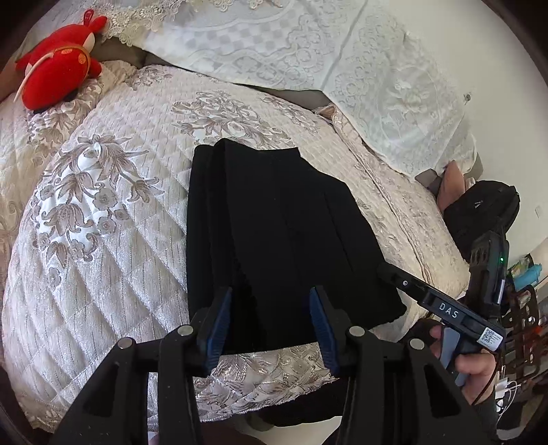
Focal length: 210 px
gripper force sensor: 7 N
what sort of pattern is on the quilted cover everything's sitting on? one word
Floral
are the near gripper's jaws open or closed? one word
Open
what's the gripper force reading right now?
The gripper force reads 7 N.
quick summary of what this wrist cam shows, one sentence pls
A black folded garment lies on a pale quilted floral cover, with dark gripper fingers in front of it, a second handheld device at the right and a red plush-looking item at the top left.
Tell me how far into the scene the quilted floral bedspread at (103,240) sits, measured from the camera.
The depth is 11.8 centimeters.
How far into the scene is the black pants at (274,232), counting from the camera?
About 16.7 centimeters.
